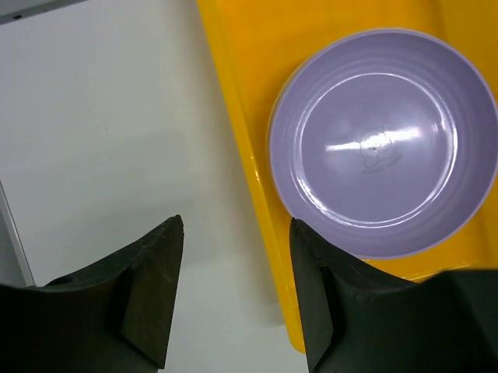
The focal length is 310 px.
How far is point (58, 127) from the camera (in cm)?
32.5
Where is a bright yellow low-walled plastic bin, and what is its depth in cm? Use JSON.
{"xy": [261, 39], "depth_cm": 30.7}
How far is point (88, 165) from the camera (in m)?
0.328
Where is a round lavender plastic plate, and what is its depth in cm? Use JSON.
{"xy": [384, 131], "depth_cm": 29.4}
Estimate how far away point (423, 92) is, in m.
0.280
